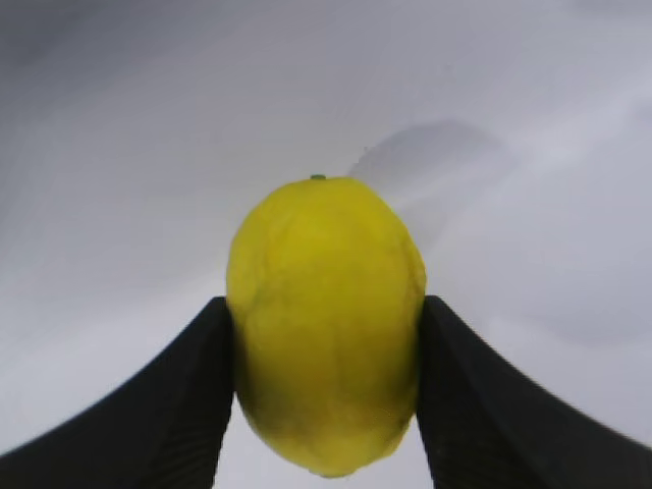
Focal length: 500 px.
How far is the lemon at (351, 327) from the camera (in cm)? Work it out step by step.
Physical size ≈ 3.9 cm
Edge pixels: (234, 327), (417, 327)
Size in the image = 417 - 234 = 183 px
Depth = focal length × physical size / size in the image = 500 × 3.9 / 183 = 10.7 cm
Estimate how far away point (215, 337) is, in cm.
9.7
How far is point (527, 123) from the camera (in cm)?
15.3
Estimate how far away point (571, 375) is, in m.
0.162
